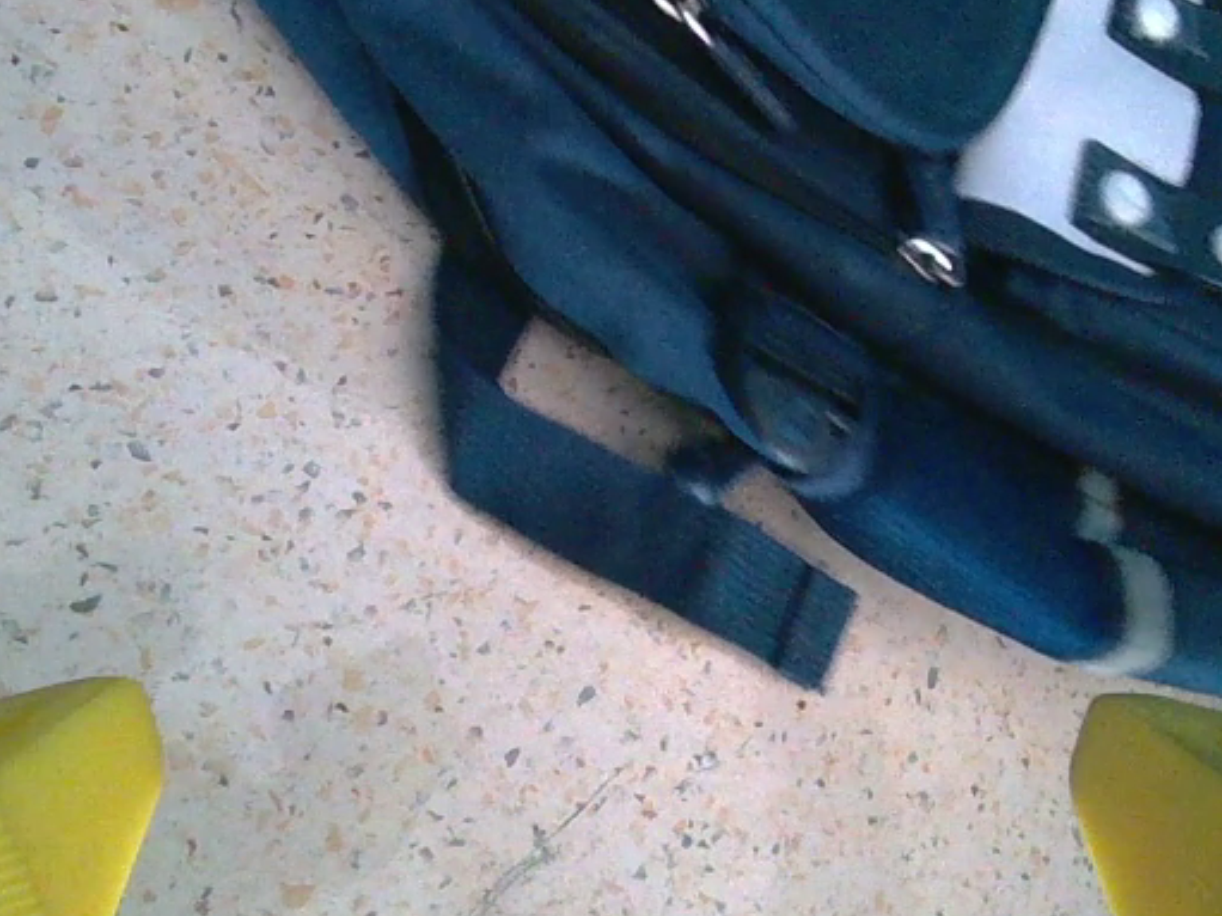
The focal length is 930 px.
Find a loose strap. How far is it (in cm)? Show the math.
Position in the image: (622, 517)
Opposite edges: (433, 354), (821, 685)
Size in pixels = √((821 − 433)² + (685 − 354)²) = 510 px
Actual size ≈ 11.3 cm
Depth = focal length × actual size / size in pixels = 930 × 11.3 / 510 = 20.6 cm
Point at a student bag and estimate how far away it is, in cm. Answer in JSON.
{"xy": [864, 304], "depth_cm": 19.6}
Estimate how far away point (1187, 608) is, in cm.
19.5
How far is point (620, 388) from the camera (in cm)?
20.2
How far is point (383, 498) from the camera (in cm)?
17.4
